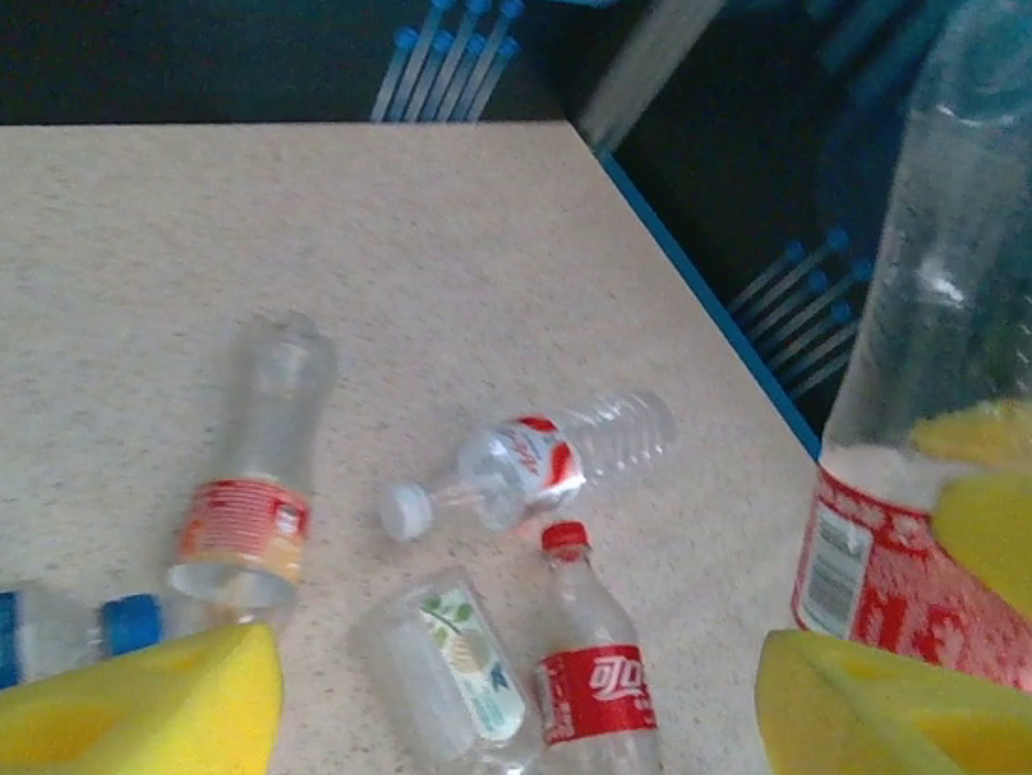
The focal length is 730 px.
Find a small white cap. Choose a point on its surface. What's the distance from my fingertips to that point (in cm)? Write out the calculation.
Where the fingertips would meet: pixel (516, 666), depth: about 9.3 cm
Small white cap: pixel (404, 507), depth: about 41.2 cm
Forward = object depth - fingertip depth = 41.2 - 9.3 = 31.9 cm
Right of the fingertips: about -5.9 cm
Down from the fingertips: about 2.7 cm
Distance = sqrt(forward^2 + right^2 + down^2) = sqrt(31.9^2 + (-5.9)^2 + 2.7^2) = 32.6 cm
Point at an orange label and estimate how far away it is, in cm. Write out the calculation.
Location: (250, 522)
Edges: (189, 514), (305, 537)
Size in pixels = sqrt((305 - 189)^2 + (537 - 514)^2) = 118 px
Physical size: about 5.7 cm
Depth = focal length * physical size / size in pixels = 730 * 5.7 / 118 = 35.3 cm
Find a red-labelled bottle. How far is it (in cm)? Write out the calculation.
Location: (591, 685)
Edges: (539, 697), (647, 680)
Size in pixels = sqrt((647 - 539)^2 + (697 - 680)^2) = 109 px
Physical size: about 6.1 cm
Depth = focal length * physical size / size in pixels = 730 * 6.1 / 109 = 40.9 cm
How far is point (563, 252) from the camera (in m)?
0.682
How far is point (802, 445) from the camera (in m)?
0.694
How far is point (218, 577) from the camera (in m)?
0.346
